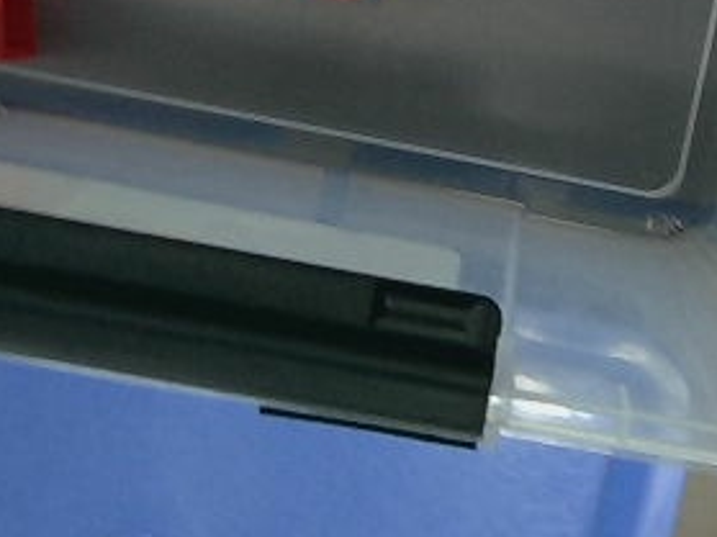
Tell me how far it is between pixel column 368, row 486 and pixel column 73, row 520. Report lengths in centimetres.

About 11.4 centimetres apart.

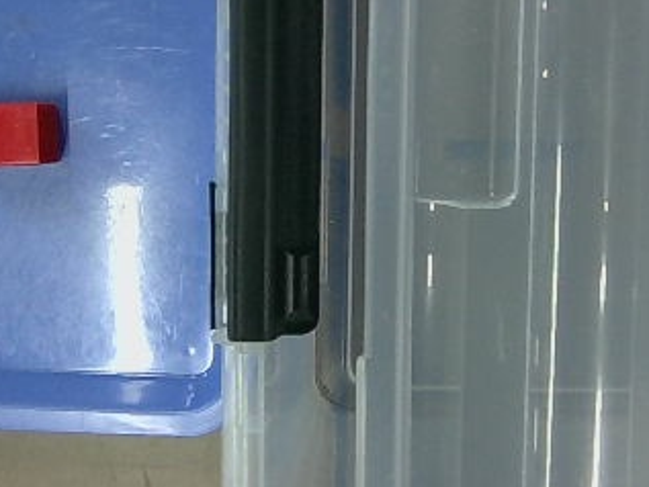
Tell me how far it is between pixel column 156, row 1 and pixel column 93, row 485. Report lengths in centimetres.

About 26.2 centimetres apart.

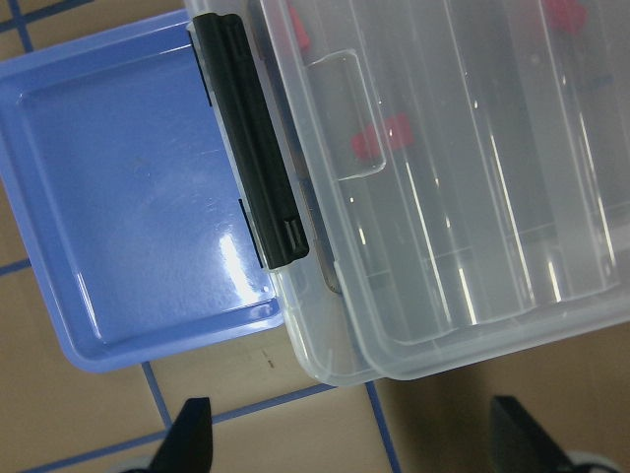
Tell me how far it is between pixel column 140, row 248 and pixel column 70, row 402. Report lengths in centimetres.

About 20.3 centimetres apart.

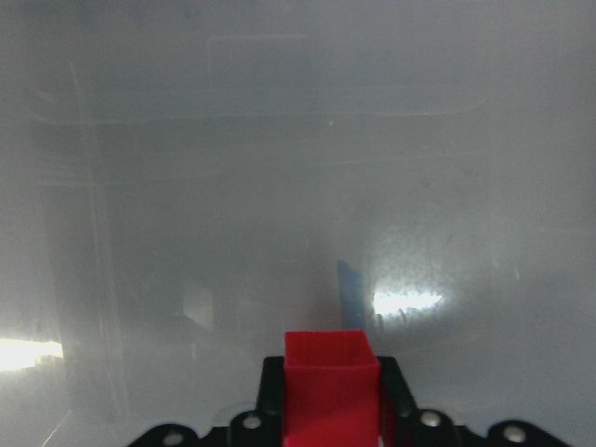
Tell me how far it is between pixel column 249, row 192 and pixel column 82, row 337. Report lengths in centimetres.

About 8.8 centimetres apart.

